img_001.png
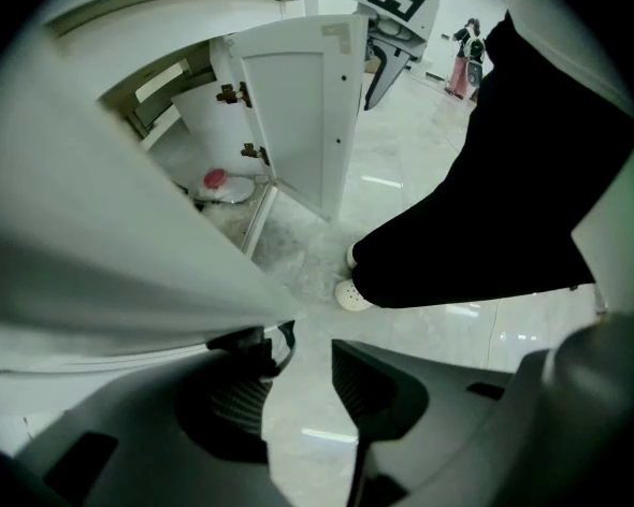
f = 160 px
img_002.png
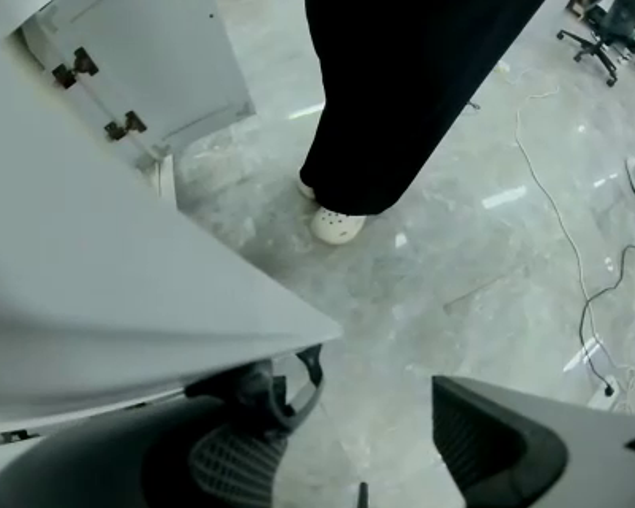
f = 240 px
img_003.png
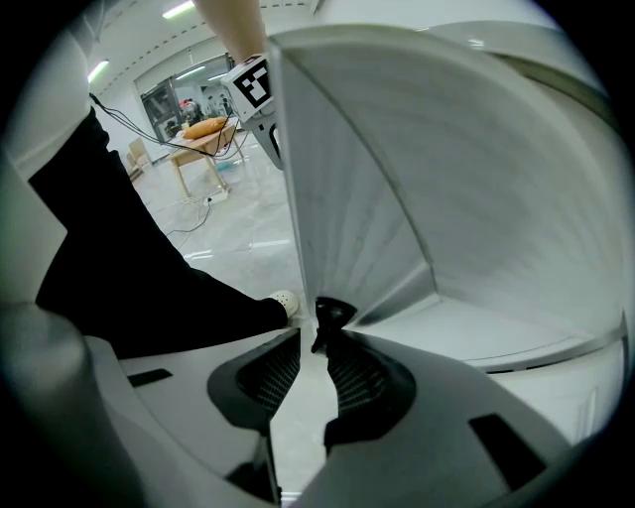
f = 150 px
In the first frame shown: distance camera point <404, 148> 0.953 m
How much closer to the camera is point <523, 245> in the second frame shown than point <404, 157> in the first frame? 0.302 m
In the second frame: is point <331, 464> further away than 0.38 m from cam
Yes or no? yes
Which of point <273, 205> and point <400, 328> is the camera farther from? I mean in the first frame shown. point <273, 205>
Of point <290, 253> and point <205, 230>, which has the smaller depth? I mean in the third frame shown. point <290, 253>
